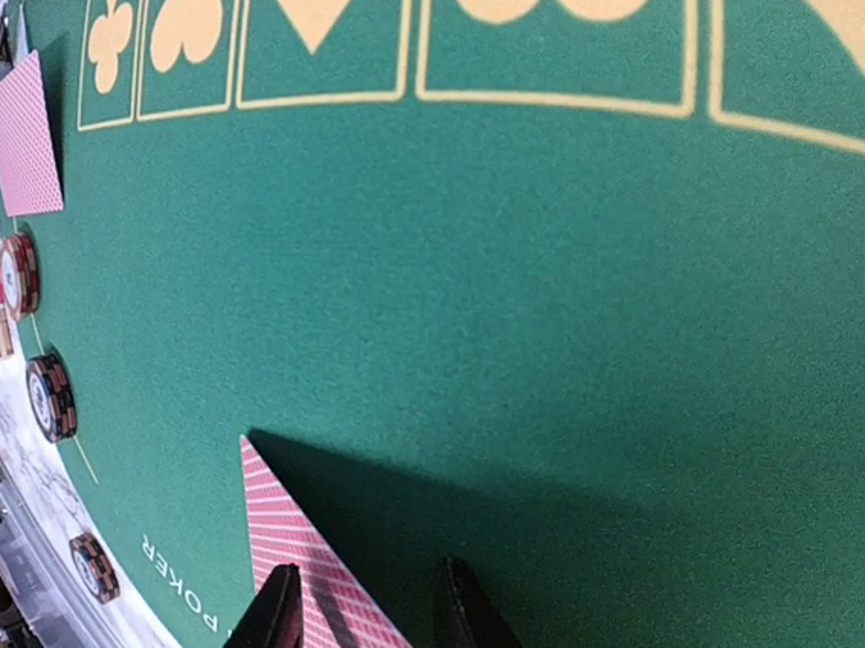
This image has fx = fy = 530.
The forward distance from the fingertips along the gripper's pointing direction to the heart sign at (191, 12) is 7.1 cm.
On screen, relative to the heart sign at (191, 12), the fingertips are lower.
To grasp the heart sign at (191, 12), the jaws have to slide left.
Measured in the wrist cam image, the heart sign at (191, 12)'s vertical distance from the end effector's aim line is 10.8 cm up.
